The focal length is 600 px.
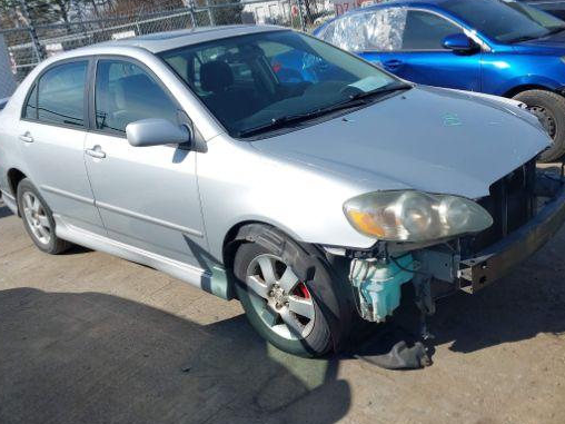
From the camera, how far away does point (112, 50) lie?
3967mm

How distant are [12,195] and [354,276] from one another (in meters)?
3.74

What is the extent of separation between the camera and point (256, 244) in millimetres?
3103

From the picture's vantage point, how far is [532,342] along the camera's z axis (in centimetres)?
309

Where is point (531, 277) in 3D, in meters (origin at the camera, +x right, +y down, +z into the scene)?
(1.55, 0.41, 3.71)

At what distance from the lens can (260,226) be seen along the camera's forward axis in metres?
3.04

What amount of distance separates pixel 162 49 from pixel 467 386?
102 inches

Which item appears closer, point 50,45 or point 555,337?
point 555,337

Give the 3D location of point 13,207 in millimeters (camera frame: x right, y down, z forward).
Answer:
(-2366, -40, 5413)

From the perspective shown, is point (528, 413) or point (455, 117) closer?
point (528, 413)

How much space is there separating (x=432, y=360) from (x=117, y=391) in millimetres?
1667

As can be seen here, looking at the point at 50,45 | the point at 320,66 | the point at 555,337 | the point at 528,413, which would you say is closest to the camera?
the point at 528,413

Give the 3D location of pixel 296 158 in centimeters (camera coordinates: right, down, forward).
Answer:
(7, -26, 293)

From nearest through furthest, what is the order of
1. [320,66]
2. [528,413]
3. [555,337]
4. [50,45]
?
1. [528,413]
2. [555,337]
3. [320,66]
4. [50,45]

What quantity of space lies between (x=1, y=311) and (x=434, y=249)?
3.30 m

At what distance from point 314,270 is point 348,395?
0.63 meters

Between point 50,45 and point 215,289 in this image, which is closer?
point 215,289

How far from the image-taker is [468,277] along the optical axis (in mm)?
2652

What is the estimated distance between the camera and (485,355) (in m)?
3.05

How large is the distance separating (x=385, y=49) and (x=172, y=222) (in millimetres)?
3949

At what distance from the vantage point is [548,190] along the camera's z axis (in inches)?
133

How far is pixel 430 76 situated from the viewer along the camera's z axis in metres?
6.15

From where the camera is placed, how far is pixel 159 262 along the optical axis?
388 centimetres
